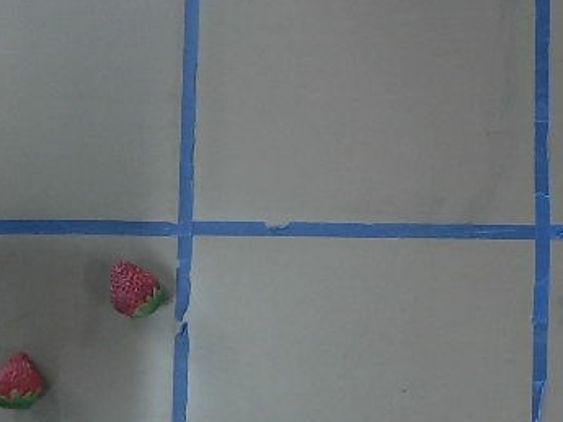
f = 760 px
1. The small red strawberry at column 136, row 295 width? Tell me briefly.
For the small red strawberry at column 136, row 295, the width is 3.8 cm.
